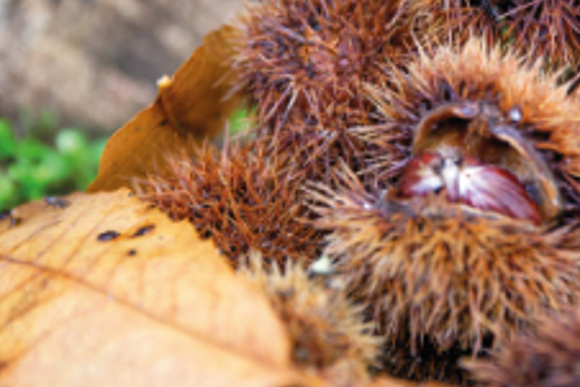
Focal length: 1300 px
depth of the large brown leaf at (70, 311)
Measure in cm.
23.9cm
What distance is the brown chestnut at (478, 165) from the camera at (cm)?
25.5cm
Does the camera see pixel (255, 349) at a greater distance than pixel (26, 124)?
no
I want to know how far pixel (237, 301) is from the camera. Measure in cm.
22.8cm
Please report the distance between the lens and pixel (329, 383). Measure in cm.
22.9cm
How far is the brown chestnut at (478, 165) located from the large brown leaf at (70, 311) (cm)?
8.1cm
